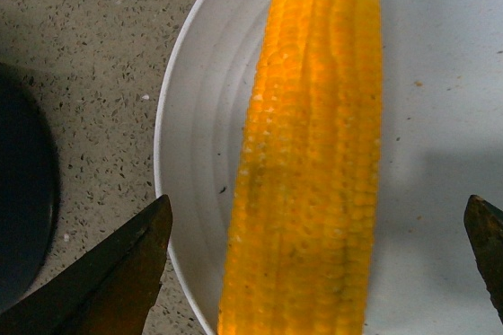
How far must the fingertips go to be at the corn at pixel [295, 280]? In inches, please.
around 1.0 inches
